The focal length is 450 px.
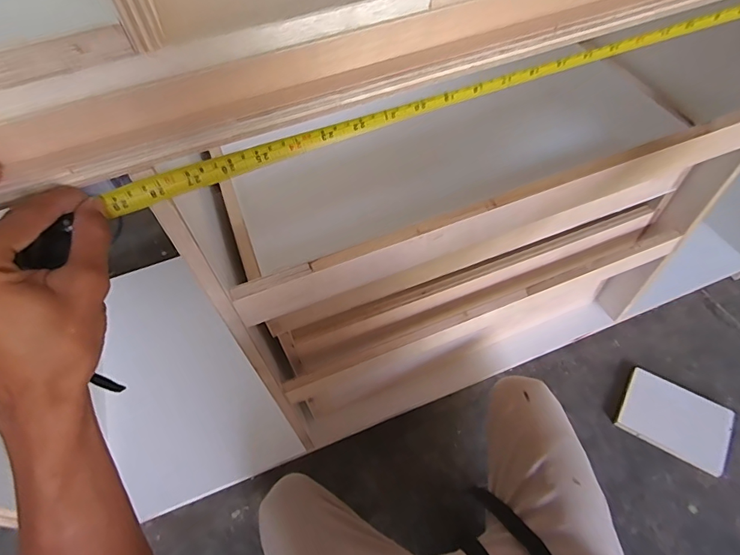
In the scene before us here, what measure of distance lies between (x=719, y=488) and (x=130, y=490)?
1.088 m

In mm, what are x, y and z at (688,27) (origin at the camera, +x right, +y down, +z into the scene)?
(272, -213, 388)

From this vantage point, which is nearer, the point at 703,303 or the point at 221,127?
the point at 221,127

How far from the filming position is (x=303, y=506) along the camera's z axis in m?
0.682

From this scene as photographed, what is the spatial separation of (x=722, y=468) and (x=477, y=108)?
809 mm

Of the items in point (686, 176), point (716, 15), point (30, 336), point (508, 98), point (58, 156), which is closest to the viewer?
point (30, 336)

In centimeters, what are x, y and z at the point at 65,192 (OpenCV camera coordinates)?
(-19.0, -5.3, 27.9)

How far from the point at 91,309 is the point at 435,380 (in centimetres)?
79.4

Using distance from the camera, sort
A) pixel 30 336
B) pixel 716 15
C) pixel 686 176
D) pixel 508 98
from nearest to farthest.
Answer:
pixel 30 336
pixel 716 15
pixel 686 176
pixel 508 98

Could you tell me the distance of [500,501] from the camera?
0.640 metres

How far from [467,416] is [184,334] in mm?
597

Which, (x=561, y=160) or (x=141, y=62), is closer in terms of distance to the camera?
(x=141, y=62)

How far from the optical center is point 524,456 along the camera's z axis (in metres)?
0.662

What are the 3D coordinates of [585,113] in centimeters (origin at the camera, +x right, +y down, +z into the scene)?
(35.5, -27.0, 74.5)

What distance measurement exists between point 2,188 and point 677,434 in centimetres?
109.4

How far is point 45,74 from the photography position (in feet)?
0.789

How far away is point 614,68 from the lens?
69.1cm

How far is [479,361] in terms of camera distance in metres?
0.974

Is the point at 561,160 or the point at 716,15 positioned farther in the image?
the point at 561,160

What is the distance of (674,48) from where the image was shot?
65.6cm

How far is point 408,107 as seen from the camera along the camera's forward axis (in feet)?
1.139

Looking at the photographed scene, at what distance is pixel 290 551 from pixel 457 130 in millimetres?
739

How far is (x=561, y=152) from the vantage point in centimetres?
78.5
